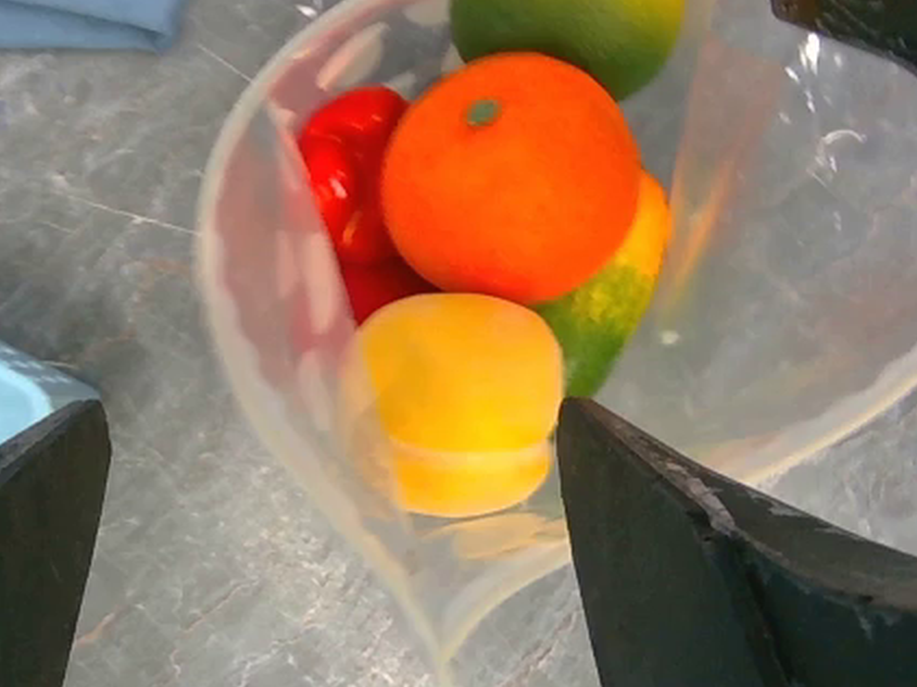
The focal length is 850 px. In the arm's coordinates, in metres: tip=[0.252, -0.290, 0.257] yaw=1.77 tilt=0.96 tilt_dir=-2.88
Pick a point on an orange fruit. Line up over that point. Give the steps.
Orange fruit: pixel (513, 161)
Going straight down, the gripper lands at: (360, 402)
Offset right in the picture ~ 0.042 m
Offset up in the picture ~ 0.064 m
Picture right, in the arm's axes = (cos(yaw), sin(yaw)) = (cos(1.77), sin(1.77)) = (-0.198, 0.980)
Picture up, in the arm's axes = (-sin(yaw), cos(yaw)) = (-0.980, -0.198)
Move = offset right * picture right + offset up * picture up = 0.042 * (-0.198, 0.980) + 0.064 * (-0.980, -0.198) = (-0.071, 0.028) m
New position = tip + move = (0.252, -0.290) + (-0.071, 0.028) = (0.181, -0.262) m
Length of the move = sqrt((-0.071)**2 + 0.028**2) = 0.076 m
Already lined up (within 0.02 m)? 0.076 >= 0.02, so no
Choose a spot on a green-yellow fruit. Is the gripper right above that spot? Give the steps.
Green-yellow fruit: pixel (596, 3)
Going straight down, the gripper lands at: (360, 402)
Offset right in the picture ~ 0.071 m
Offset up in the picture ~ 0.117 m
Picture right, in the arm's axes = (cos(yaw), sin(yaw)) = (cos(1.77), sin(1.77)) = (-0.198, 0.980)
Picture up, in the arm's axes = (-sin(yaw), cos(yaw)) = (-0.980, -0.198)
Move = offset right * picture right + offset up * picture up = 0.071 * (-0.198, 0.980) + 0.117 * (-0.980, -0.198) = (-0.129, 0.046) m
New position = tip + move = (0.252, -0.290) + (-0.129, 0.046) = (0.123, -0.244) m
Length of the move = sqrt((-0.129)**2 + 0.046**2) = 0.137 m
Lined up (within 0.02 m)? 0.137 >= 0.02, so no
